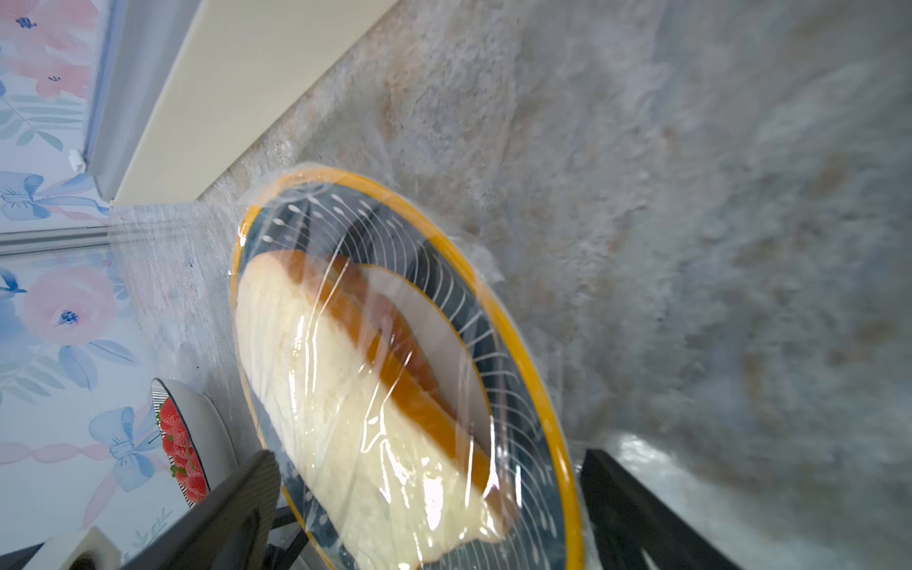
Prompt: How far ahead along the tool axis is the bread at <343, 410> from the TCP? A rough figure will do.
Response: 3cm

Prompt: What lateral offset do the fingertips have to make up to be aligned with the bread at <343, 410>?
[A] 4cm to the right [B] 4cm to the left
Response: B

